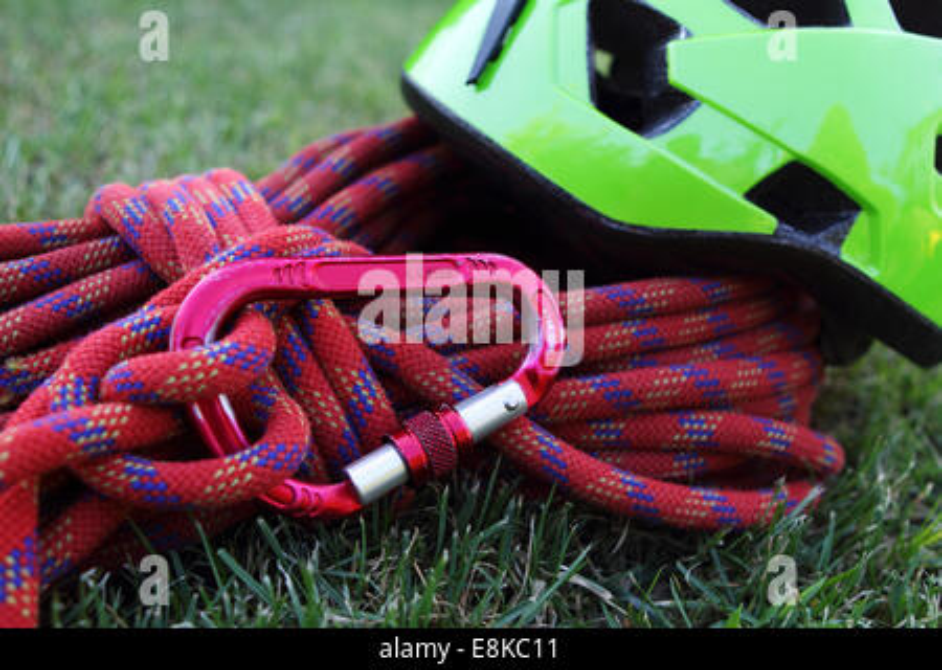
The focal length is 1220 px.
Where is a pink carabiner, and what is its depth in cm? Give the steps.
Position in the image: (363, 283)
Edges: (170, 346), (564, 350)
Span in the image = sqrt((564 - 170)^2 + (350 - 346)^2) = 394 px
Real span: about 9.9 cm
Distance = focal length * real span / span in the image = 1220 * 9.9 / 394 = 30.7 cm
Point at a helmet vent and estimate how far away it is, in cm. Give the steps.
Position in the image: (806, 204)
Edges: (758, 183), (850, 225)
Span in the image = sqrt((850 - 758)^2 + (225 - 183)^2) = 101 px
Real span: about 3.1 cm
Distance = focal length * real span / span in the image = 1220 * 3.1 / 101 = 37.4 cm
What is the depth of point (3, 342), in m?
0.313
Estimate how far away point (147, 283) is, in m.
0.333
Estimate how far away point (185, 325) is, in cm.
29.7
